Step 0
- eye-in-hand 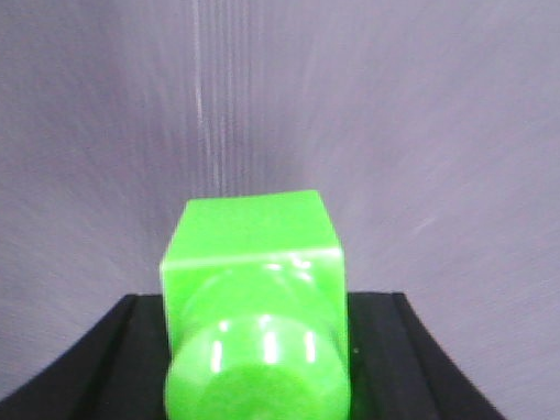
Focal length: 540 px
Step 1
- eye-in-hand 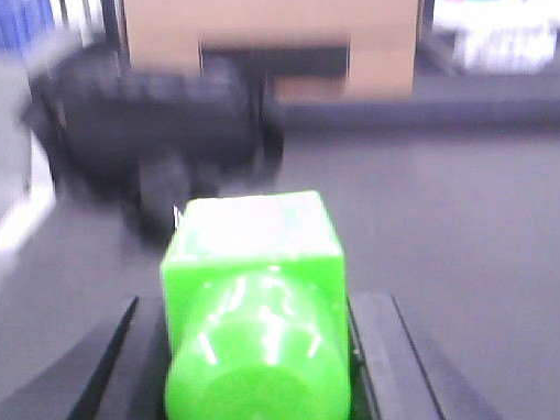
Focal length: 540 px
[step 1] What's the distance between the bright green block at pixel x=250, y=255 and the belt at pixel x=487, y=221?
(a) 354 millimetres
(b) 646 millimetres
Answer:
b
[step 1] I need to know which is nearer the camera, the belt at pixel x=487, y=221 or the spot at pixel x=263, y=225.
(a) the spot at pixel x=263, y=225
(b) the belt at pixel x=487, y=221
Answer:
a
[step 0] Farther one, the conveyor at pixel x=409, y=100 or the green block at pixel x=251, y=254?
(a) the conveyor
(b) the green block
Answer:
a
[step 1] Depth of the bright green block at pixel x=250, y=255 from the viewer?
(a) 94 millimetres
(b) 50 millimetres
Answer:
a
